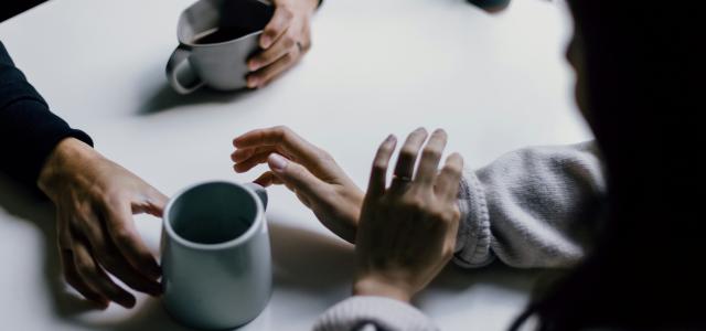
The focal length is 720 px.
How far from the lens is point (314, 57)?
34.7 inches

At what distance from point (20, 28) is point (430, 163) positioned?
57 cm

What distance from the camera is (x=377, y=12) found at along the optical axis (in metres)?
0.95

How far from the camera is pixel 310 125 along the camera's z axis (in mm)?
786

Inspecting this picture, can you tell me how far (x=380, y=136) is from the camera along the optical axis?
2.55 feet

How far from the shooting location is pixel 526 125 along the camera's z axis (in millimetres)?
797

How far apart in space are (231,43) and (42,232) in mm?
270

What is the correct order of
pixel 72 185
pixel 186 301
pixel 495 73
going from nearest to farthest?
pixel 186 301 < pixel 72 185 < pixel 495 73

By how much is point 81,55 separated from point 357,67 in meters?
0.33

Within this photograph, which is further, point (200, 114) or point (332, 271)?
point (200, 114)

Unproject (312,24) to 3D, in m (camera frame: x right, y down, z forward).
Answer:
(-0.05, -0.18, 0.93)

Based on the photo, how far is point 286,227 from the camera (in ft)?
2.23

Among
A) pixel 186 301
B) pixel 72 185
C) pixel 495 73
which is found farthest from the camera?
pixel 495 73

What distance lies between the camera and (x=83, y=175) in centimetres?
69

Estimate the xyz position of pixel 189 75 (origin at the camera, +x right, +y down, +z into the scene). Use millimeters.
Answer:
(-183, -100, 807)

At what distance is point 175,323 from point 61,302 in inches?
4.1

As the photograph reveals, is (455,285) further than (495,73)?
No

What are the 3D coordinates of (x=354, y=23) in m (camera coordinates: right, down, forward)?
(0.00, -0.18, 0.93)

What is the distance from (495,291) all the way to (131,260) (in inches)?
12.4

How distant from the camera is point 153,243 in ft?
2.19

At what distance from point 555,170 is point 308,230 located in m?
0.24

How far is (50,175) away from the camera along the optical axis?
70 centimetres

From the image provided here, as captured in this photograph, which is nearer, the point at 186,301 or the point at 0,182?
the point at 186,301
